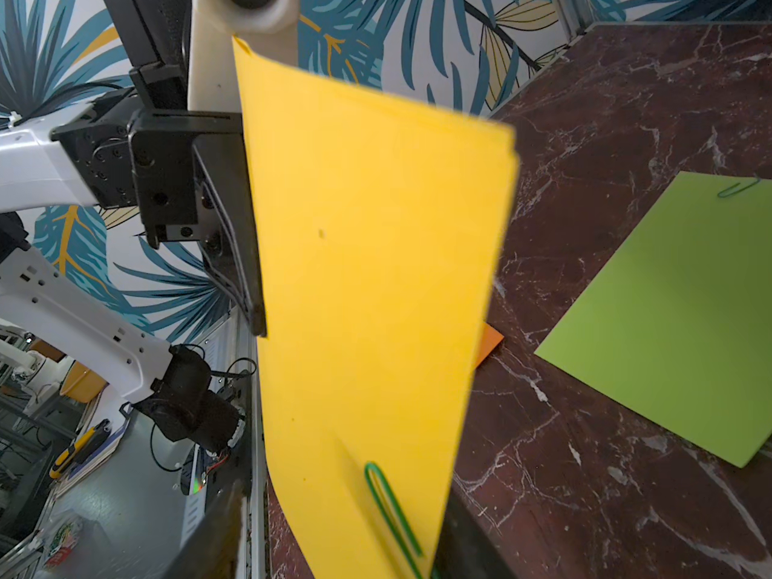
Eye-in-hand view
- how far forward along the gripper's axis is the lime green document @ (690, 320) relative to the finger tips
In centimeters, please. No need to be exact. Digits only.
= 19
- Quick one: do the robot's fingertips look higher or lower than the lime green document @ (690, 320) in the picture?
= lower
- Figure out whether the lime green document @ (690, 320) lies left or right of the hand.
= right
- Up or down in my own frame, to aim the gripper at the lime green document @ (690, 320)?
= down
